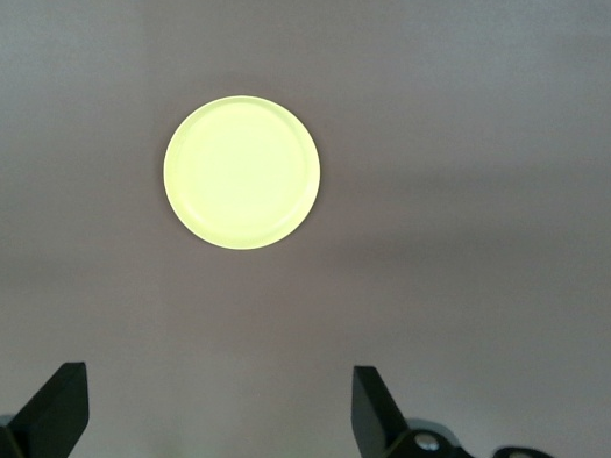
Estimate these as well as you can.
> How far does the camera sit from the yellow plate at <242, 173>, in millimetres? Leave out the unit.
550
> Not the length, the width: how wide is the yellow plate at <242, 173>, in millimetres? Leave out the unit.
186
